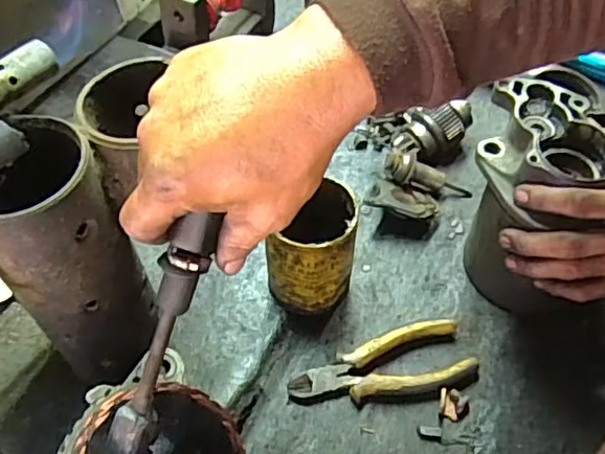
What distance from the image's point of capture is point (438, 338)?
54.8 centimetres

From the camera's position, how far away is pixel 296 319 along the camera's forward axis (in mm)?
562

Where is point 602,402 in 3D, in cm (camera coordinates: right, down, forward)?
(24.8, 14.5, 51.0)

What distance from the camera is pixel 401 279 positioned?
586 mm

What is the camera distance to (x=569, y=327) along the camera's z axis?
0.548 meters

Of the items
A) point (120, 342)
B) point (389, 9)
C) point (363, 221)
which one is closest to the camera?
point (389, 9)

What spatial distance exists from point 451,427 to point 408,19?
1.172ft

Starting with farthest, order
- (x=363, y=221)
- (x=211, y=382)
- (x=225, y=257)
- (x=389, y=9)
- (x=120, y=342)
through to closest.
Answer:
(x=363, y=221) → (x=211, y=382) → (x=120, y=342) → (x=225, y=257) → (x=389, y=9)

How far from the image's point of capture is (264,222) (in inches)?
12.28

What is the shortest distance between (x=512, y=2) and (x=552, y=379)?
0.358m

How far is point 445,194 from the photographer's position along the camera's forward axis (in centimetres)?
64.1

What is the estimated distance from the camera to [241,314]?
563 millimetres

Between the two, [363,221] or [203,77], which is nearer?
[203,77]

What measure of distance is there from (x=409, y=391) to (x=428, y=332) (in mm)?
55

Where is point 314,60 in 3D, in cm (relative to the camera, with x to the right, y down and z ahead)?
(0.5, -7.6, 27.9)

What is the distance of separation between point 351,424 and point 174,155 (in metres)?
0.318

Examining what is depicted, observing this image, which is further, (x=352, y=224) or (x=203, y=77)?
(x=352, y=224)

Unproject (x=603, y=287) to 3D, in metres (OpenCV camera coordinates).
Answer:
(0.229, 0.046, 0.467)

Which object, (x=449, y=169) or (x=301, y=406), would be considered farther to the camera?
(x=449, y=169)

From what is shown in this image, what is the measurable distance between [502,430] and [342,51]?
14.41 inches

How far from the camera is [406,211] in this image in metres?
0.590

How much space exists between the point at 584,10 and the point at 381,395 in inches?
13.27

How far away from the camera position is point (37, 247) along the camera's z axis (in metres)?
0.366
